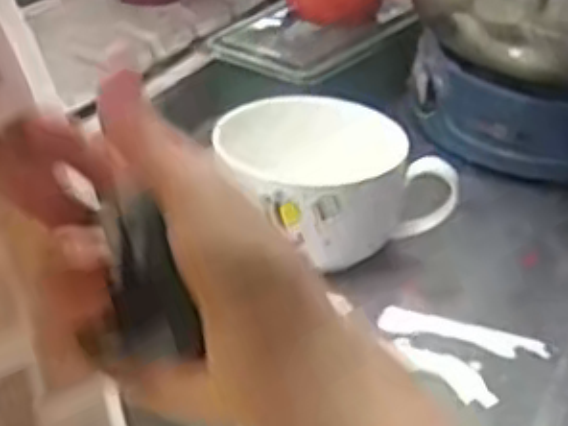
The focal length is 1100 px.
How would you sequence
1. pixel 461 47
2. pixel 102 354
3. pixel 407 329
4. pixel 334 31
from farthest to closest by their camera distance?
1. pixel 334 31
2. pixel 461 47
3. pixel 407 329
4. pixel 102 354

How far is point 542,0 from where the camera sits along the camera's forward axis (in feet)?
3.049

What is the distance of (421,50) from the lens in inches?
41.68

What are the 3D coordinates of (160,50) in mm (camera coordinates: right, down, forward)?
(-120, -159, 1107)

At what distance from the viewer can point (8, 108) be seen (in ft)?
1.350

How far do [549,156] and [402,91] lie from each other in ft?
0.871

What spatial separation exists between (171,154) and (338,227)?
43.1 centimetres

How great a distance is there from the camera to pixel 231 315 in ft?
1.198

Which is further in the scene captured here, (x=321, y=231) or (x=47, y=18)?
(x=47, y=18)

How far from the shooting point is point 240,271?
1.193 ft

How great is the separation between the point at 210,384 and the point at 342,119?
0.519 metres

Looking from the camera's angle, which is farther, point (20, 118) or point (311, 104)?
point (311, 104)

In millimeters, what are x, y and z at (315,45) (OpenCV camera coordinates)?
(31, -162, 1072)

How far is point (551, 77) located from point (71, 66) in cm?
46.8

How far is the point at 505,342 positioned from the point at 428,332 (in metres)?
0.057

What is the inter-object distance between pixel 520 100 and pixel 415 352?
1.023 ft

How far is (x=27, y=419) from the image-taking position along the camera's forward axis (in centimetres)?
56.0

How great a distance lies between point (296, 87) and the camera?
3.234 ft

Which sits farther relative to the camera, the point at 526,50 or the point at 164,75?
the point at 164,75

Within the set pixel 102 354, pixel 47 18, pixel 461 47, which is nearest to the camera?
pixel 102 354

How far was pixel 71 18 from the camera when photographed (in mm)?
1193

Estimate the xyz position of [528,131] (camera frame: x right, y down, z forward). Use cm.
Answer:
(22.1, -7.4, 98.3)

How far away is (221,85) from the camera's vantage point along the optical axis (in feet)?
3.409
